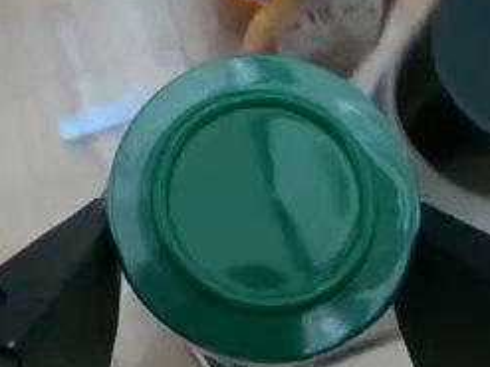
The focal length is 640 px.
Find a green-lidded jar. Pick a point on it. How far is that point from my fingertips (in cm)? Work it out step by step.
Where the fingertips would meet: at (252, 220), depth: about 10.9 cm
Green-lidded jar: at (262, 197), depth: about 7.9 cm
Ahead = object depth - fingertip depth = 7.9 - 10.9 = -3.0 cm
Right of the fingertips: about -0.2 cm
Down from the fingertips: about -0.8 cm
Total distance = sqrt(ahead^2 + right^2 + down^2) = sqrt((-3.0)^2 + (-0.2)^2 + (-0.8)^2) = 3.1 cm
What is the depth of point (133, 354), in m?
0.198
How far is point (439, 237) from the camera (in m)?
0.087
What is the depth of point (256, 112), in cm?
8.3
